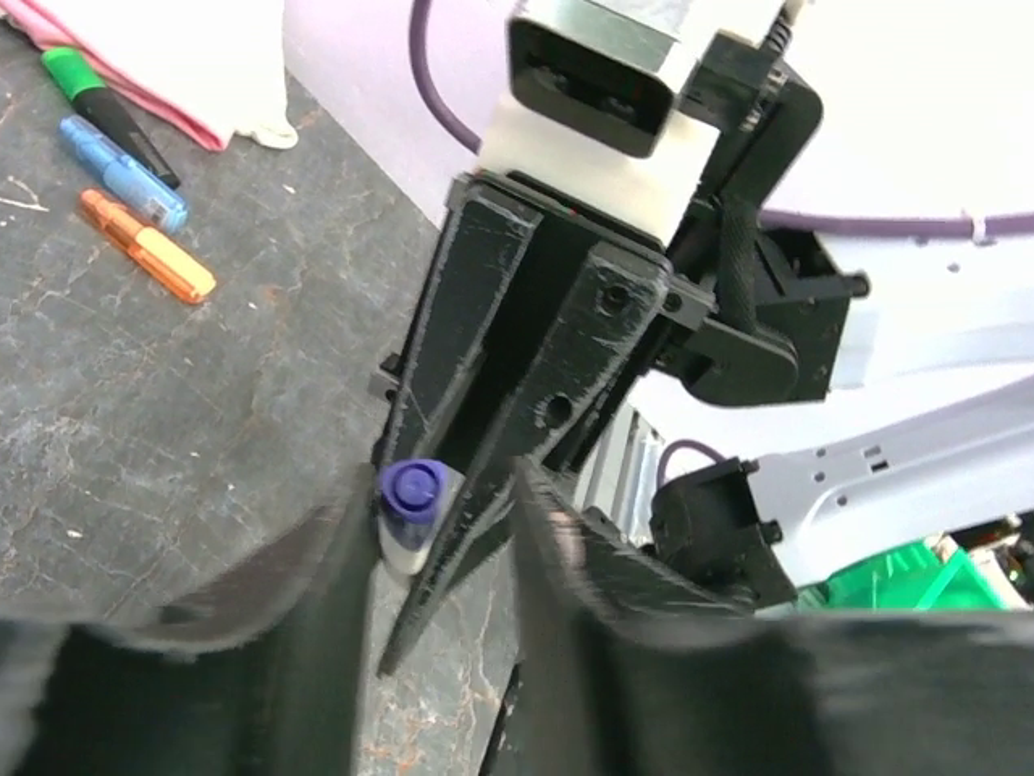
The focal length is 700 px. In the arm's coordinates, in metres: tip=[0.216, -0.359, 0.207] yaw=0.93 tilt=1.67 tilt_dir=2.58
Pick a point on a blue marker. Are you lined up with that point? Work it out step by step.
Blue marker: pixel (134, 185)
Where the gripper would land if lowered vertically: (109, 750)
Gap right in the image ≈ -0.095 m, ignoring height (the point only appears right of the landing spot because of the viewpoint)
Gap up in the image ≈ 0.277 m
Image right, in the arm's axes = (cos(yaw), sin(yaw)) = (cos(0.93), sin(0.93)) = (0.598, 0.802)
Image up, in the arm's axes = (-sin(yaw), cos(yaw)) = (-0.802, 0.598)
Move = gap right × image right + gap up × image up = -0.095 × (0.598, 0.802) + 0.277 × (-0.802, 0.598) = (-0.279, 0.089) m
Target = tip + move = (0.216, -0.359) + (-0.279, 0.089) = (-0.063, -0.270) m
Length of the move = √((-0.279)² + 0.089²) = 0.293 m
Lined up (within 0.02 m)? 0.293 ≥ 0.02, so no
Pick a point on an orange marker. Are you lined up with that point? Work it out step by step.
Orange marker: pixel (134, 235)
Where the gripper would land if lowered vertically: (109, 750)
Gap right in the image ≈ -0.081 m, ignoring height (the point only appears right of the landing spot because of the viewpoint)
Gap up in the image ≈ 0.248 m
Image right, in the arm's axes = (cos(yaw), sin(yaw)) = (cos(0.93), sin(0.93)) = (0.598, 0.802)
Image up, in the arm's axes = (-sin(yaw), cos(yaw)) = (-0.802, 0.598)
Move = gap right × image right + gap up × image up = -0.081 × (0.598, 0.802) + 0.248 × (-0.802, 0.598) = (-0.247, 0.083) m
Target = tip + move = (0.216, -0.359) + (-0.247, 0.083) = (-0.031, -0.276) m
Length of the move = √((-0.247)² + 0.083²) = 0.261 m
Lined up (within 0.02 m)? 0.261 ≥ 0.02, so no
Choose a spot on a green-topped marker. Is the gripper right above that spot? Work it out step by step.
Green-topped marker: pixel (96, 104)
Where the gripper would land if lowered vertically: (109, 750)
Gap right in the image ≈ -0.137 m
Gap up in the image ≈ 0.333 m
Image right, in the arm's axes = (cos(yaw), sin(yaw)) = (cos(0.93), sin(0.93)) = (0.598, 0.802)
Image up, in the arm's axes = (-sin(yaw), cos(yaw)) = (-0.802, 0.598)
Move = gap right × image right + gap up × image up = -0.137 × (0.598, 0.802) + 0.333 × (-0.802, 0.598) = (-0.349, 0.089) m
Target = tip + move = (0.216, -0.359) + (-0.349, 0.089) = (-0.133, -0.270) m
Length of the move = √((-0.349)² + 0.089²) = 0.360 m
Lined up (within 0.02 m)? 0.360 ≥ 0.02, so no
